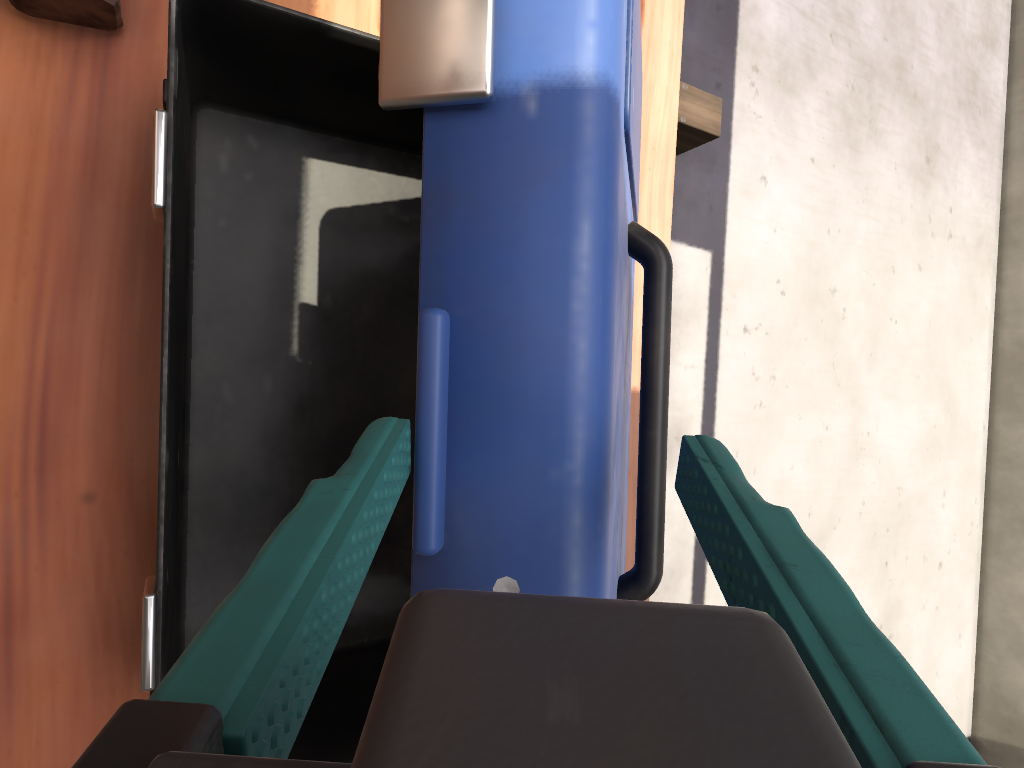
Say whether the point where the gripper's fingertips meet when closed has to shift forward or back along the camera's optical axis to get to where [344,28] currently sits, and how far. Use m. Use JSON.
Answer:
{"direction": "forward", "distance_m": 0.144}

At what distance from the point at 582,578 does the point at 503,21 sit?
15.8 centimetres

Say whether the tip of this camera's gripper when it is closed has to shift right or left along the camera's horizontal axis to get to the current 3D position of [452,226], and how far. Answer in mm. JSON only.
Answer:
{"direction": "left", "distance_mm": 26}

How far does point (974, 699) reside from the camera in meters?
2.586

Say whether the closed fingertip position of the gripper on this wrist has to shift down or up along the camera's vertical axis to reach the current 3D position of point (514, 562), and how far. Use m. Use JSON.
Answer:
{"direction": "down", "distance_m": 0.030}

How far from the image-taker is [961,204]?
2.442 m

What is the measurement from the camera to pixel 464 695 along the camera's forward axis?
0.038 metres

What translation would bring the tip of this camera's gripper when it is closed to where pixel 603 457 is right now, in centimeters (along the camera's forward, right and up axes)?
(0.2, 1.7, -0.1)

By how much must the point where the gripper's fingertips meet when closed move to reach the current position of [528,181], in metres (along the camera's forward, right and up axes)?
(-0.003, -0.004, 0.076)

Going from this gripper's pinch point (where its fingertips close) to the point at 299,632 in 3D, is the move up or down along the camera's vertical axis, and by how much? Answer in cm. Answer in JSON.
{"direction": "down", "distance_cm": 1.7}

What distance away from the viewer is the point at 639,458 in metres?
0.251

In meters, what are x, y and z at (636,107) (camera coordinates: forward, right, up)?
(0.246, 0.052, 0.116)

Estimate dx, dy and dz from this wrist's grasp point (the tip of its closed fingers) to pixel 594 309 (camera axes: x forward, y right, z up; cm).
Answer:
(-0.3, 1.4, 4.0)

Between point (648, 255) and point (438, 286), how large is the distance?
113mm

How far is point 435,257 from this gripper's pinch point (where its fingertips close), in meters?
0.064

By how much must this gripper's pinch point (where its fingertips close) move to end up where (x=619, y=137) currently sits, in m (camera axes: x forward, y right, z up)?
(0.010, 0.023, 0.094)

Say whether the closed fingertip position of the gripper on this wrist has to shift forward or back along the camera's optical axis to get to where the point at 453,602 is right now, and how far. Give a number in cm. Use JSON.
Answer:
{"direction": "back", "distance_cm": 12.1}

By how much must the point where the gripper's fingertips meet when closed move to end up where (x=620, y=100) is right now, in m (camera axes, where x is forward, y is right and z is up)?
(0.009, 0.024, 0.105)

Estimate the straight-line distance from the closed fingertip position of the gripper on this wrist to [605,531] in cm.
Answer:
3.0

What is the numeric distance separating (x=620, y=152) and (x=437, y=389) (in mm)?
94
